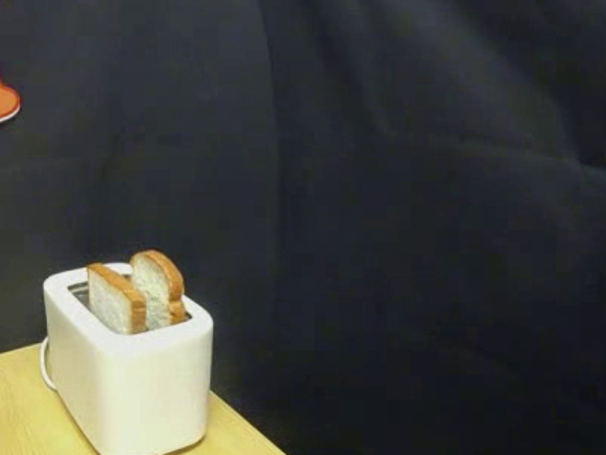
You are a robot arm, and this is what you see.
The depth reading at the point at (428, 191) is 776 millimetres.
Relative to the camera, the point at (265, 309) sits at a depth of 1011 millimetres.
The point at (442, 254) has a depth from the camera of 771 millimetres.
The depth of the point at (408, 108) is 775 millimetres.
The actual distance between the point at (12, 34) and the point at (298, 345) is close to 793 millimetres.
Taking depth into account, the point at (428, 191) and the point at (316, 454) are 611 millimetres apart.
